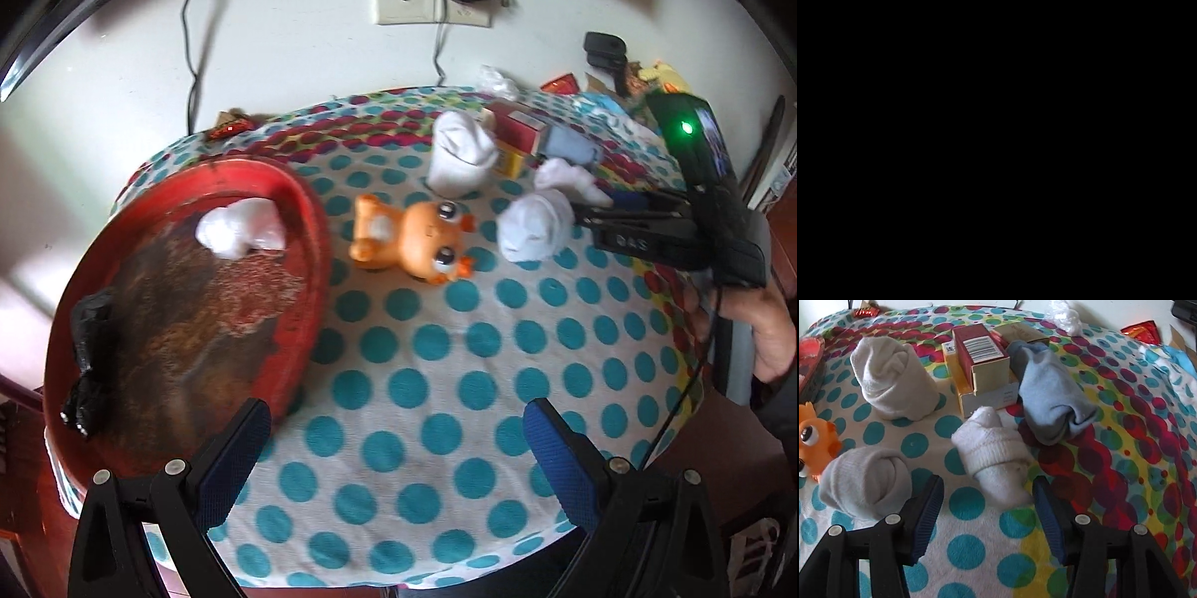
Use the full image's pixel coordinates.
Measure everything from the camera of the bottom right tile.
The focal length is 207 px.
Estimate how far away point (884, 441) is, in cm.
16.3
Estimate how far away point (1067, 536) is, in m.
0.067
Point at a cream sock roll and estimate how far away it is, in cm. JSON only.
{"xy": [893, 380], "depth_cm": 13.2}
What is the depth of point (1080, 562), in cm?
5.1
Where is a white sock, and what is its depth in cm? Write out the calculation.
Pixel: (994, 451)
Edges: (975, 480), (1022, 440)
Size in pixels = sqrt((1022 - 975)**2 + (480 - 440)**2) = 62 px
True size ~ 3.5 cm
Distance from the camera = focal length * true size / size in pixels = 207 * 3.5 / 62 = 11.7 cm
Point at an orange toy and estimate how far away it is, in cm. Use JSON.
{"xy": [811, 440], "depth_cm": 11.4}
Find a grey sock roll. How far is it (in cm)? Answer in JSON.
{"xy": [866, 481], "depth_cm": 8.7}
